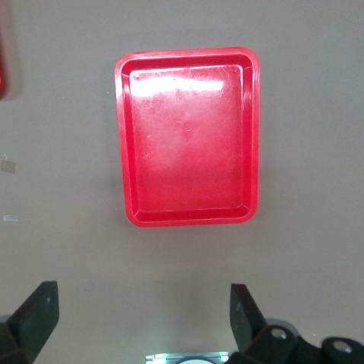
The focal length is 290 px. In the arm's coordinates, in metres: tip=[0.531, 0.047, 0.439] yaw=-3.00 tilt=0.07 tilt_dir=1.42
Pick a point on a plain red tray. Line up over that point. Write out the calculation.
Plain red tray: at (187, 137)
Where the gripper would land: (163, 172)
Error right in the image ≈ 0.047 m
Error up in the image ≈ 0.070 m
Image right, in the arm's axes = (cos(yaw), sin(yaw)) = (cos(-3.00), sin(-3.00)) = (-0.990, -0.141)
Image up, in the arm's axes = (-sin(yaw), cos(yaw)) = (0.141, -0.990)
Move = error right * image right + error up * image up = 0.047 * (-0.990, -0.141) + 0.070 * (0.141, -0.990) = (-0.037, -0.076) m
Goal = tip + move = (0.531, 0.047) + (-0.037, -0.076) = (0.494, -0.029) m
Distance to move = sqrt((-0.037)^2 + (-0.076)^2) = 0.085 m
Lined up before moving (within 0.02 m)? 0.085 >= 0.02, so no
